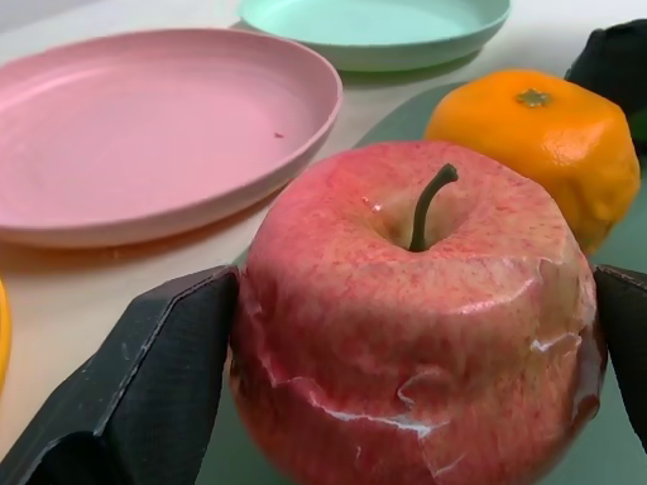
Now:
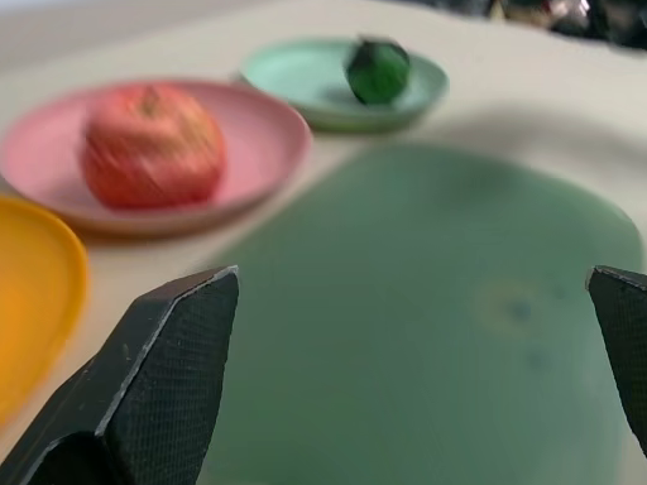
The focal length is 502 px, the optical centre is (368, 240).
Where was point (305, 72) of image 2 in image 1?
[324, 10]
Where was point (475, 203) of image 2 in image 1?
hidden
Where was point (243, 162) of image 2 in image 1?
[252, 127]
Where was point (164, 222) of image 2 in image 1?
[140, 226]
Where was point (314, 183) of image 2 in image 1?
[351, 147]
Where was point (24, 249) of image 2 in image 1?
out of view
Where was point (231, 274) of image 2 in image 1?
on the gripper
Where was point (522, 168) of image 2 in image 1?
hidden
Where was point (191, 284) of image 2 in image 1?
on the gripper
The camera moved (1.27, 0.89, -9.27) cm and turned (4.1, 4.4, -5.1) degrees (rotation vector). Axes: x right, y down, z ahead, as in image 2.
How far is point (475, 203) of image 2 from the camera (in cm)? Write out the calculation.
Same point in image 1: hidden, so can't triangulate
Estimated depth ≈ 33.0 cm
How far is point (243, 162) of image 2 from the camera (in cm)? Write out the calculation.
Same point in image 1: (252, 127)
Lens distortion: small
With the camera's turn undone = (252, 127) rotated by (-4.1, -4.4, 5.1) degrees = (222, 151)
Disparity in x = 222 − 243 = -21 px
Pixels from centre = 222 − 368 = -146 px
Depth = (focal length × move right − pixels from centre × move ahead) / disparity = (502 × 1.27 − (-146) × (-9.27)) / (-21) = (637.54 − 1353.42) / (-21) = -715.88 / (-21) = 34.1 cm
